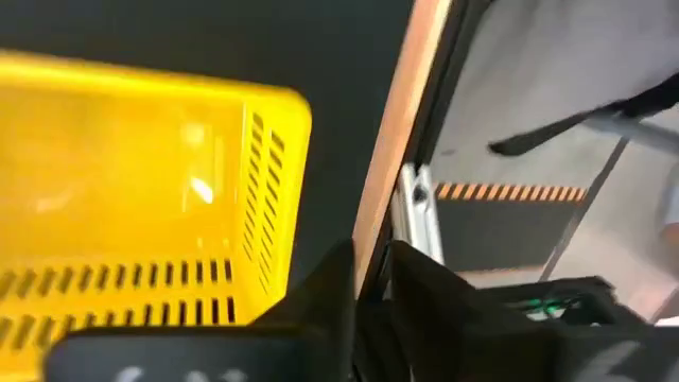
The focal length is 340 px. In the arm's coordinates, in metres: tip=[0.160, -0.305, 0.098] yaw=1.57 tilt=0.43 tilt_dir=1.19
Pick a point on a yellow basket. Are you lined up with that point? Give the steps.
Yellow basket: at (152, 158)
Going straight down, the gripper lands at: (288, 147)
Offset right in the picture ≈ -0.068 m
Offset up in the picture ≈ 0.005 m (measured parallel to the ground, though from here the point appears below the landing spot)
Picture right, in the arm's axes = (cos(yaw), sin(yaw)) = (cos(1.57), sin(1.57)) = (0.001, 1.000)
Picture up, in the arm's axes = (-sin(yaw), cos(yaw)) = (-1.000, 0.001)
Move = offset right · picture right + offset up · picture up = -0.068 · (0.001, 1.000) + 0.005 · (-1.000, 0.001) = (-0.005, -0.068) m
New position = tip + move = (0.160, -0.305) + (-0.005, -0.068) = (0.155, -0.373) m
Distance to move = √((-0.005)² + (-0.068)²) = 0.068 m
Lined up (within 0.02 m)? 0.068 ≥ 0.02, so no
